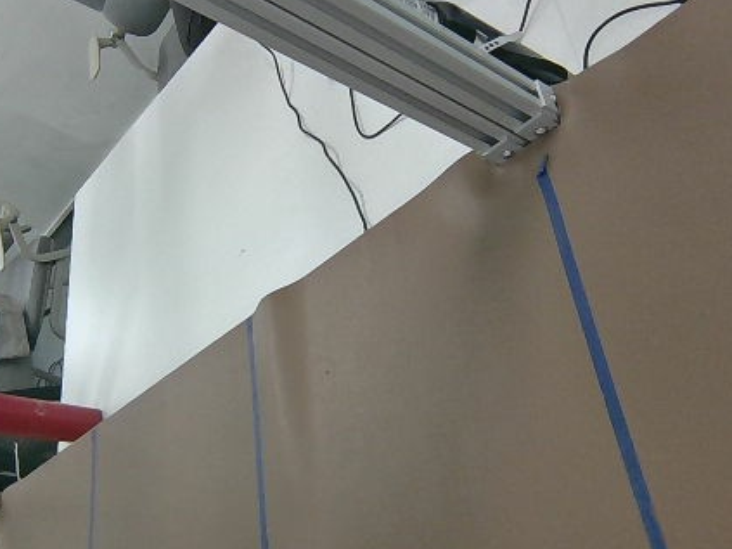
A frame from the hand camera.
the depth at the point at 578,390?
0.556 metres.
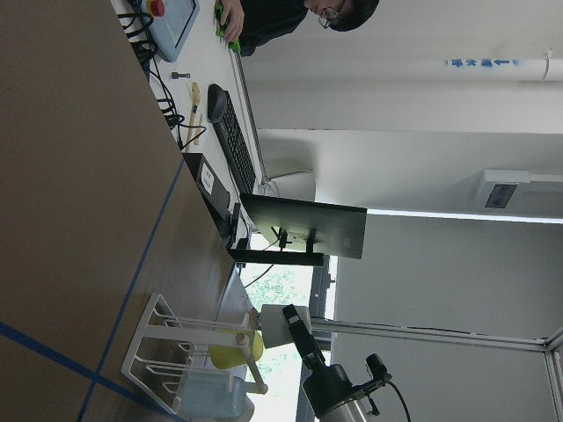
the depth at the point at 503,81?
2.306 metres.
